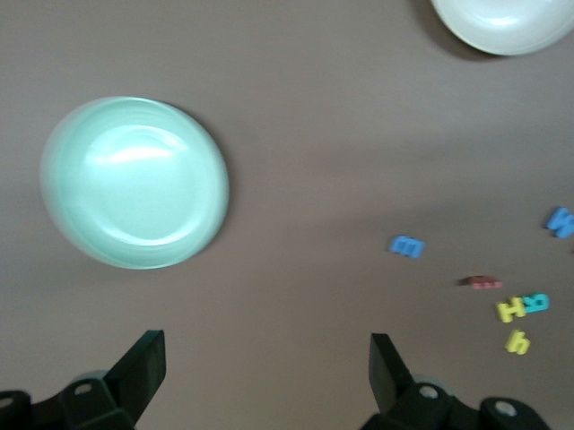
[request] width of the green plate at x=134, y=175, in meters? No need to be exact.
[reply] 0.23 m wide.
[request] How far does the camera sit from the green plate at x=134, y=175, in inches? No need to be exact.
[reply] Roughly 16 in from the viewpoint.
